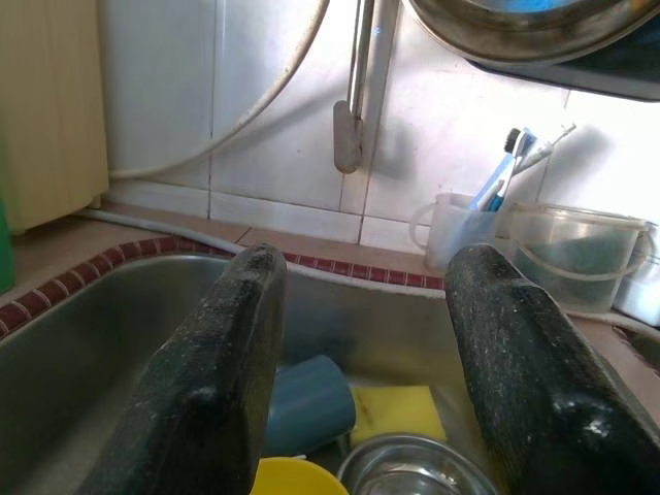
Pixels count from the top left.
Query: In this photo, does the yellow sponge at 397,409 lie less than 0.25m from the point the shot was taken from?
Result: no
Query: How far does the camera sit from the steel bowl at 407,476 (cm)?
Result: Close to 38.2cm.
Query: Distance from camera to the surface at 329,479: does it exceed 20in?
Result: no
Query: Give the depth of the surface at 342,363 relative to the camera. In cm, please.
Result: Roughly 45.5cm.
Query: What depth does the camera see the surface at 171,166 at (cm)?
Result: The depth is 48.6cm.
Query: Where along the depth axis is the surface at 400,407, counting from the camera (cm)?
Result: Its depth is about 42.8cm.
